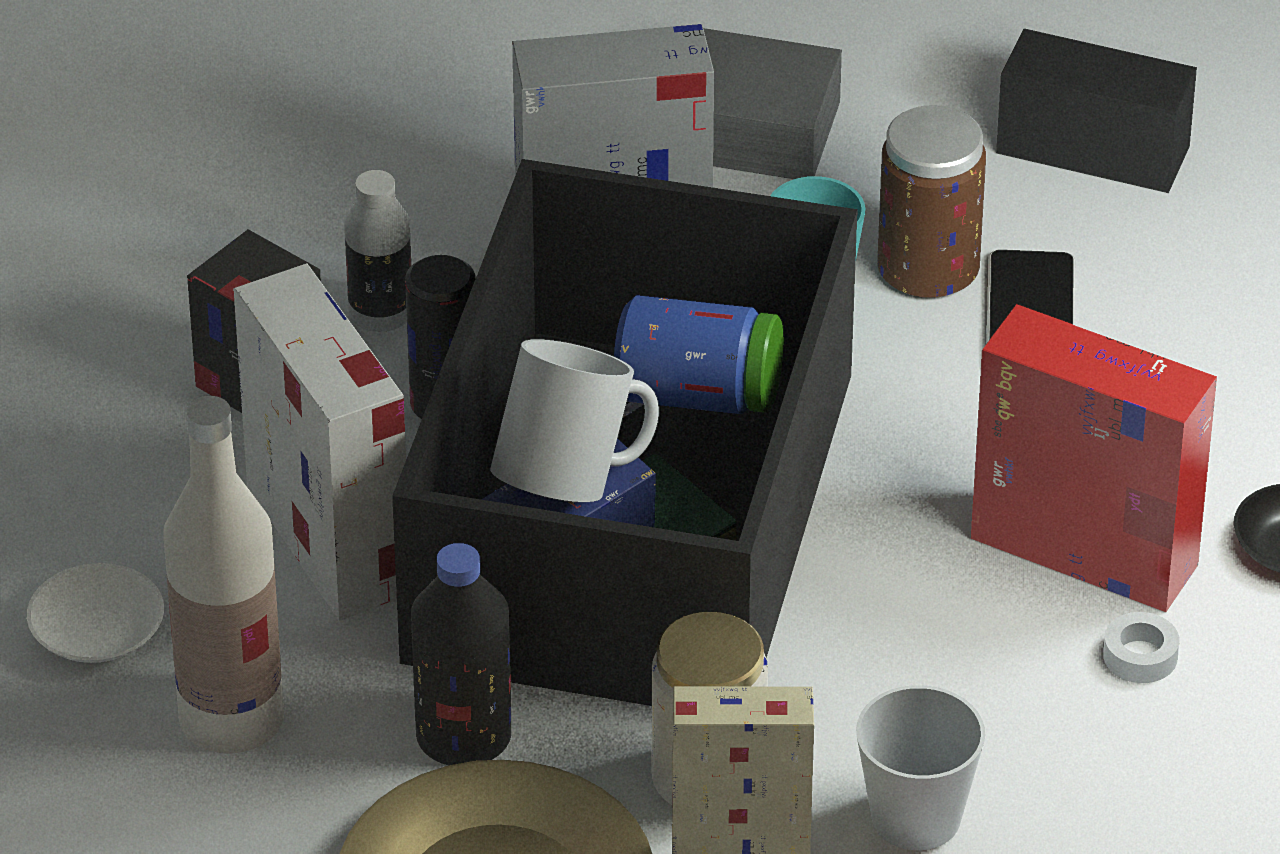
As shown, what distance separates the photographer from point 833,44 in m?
4.446

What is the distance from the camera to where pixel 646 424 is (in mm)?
3904

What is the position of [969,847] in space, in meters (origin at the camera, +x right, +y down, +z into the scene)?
(0.233, 0.297, 3.789)

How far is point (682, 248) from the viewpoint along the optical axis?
4.085 metres

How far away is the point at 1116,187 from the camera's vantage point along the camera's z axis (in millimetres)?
4312

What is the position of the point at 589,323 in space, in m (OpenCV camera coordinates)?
(-0.039, -0.080, 4.160)

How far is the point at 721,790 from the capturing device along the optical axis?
3.678m

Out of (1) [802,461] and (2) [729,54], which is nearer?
(1) [802,461]

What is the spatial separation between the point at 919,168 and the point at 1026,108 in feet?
0.682

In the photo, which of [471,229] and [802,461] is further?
[471,229]

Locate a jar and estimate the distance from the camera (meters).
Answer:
(931, 201), 4.139 meters

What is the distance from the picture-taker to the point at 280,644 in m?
3.936

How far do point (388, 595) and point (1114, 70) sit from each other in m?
0.770

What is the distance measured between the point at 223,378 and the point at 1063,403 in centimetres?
66.6

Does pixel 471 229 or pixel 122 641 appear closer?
pixel 122 641

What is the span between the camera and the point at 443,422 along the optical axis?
12.755 ft

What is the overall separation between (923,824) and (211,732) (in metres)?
0.516

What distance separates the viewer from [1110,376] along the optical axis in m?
3.864

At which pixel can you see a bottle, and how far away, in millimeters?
[461,662], 3773 millimeters
